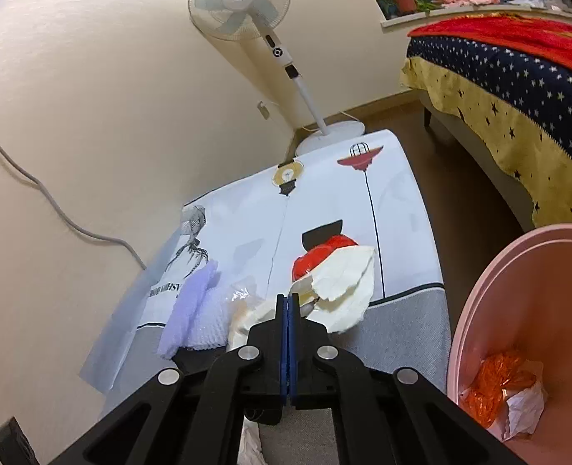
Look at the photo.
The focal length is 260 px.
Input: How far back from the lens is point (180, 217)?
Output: Somewhere near 57.5 centimetres.
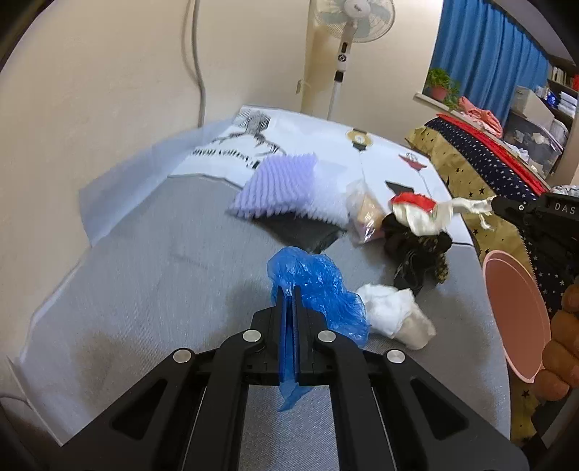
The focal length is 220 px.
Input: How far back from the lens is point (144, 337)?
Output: Somewhere near 13.0 centimetres.
